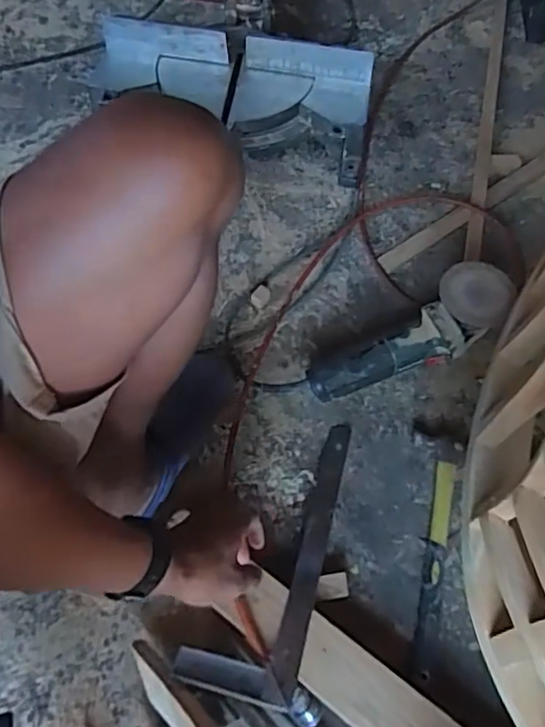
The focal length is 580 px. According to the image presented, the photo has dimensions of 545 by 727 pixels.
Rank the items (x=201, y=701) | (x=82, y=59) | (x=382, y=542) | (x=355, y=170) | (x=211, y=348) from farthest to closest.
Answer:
(x=82, y=59)
(x=355, y=170)
(x=211, y=348)
(x=382, y=542)
(x=201, y=701)

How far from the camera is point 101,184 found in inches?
13.15

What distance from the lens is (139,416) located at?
516 mm

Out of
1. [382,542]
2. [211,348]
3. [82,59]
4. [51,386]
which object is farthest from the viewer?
[82,59]

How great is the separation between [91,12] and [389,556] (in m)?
1.079

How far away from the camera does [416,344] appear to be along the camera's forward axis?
74.8 cm

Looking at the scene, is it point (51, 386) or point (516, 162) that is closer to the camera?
point (51, 386)

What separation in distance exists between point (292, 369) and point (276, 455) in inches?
4.57

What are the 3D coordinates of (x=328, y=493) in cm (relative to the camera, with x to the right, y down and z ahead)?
(6.9, 14.8, 72.9)

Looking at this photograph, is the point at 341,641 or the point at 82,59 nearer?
the point at 341,641

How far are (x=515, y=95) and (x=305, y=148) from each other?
425mm

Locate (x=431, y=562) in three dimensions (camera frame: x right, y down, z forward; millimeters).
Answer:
(181, 218, 701)

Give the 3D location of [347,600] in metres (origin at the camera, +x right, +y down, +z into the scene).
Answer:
(0.085, 0.252, 0.692)

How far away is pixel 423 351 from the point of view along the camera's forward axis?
75.1 cm

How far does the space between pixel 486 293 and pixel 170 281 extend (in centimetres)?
46.7

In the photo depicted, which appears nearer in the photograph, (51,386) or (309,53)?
(51,386)

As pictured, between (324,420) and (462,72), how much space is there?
28.80 inches

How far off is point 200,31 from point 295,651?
0.835 m

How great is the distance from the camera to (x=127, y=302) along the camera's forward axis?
377mm

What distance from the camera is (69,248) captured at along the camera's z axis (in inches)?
13.73

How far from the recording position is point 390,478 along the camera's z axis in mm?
751

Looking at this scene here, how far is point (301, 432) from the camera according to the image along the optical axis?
0.767 meters

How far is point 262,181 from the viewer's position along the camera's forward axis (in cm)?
91.4
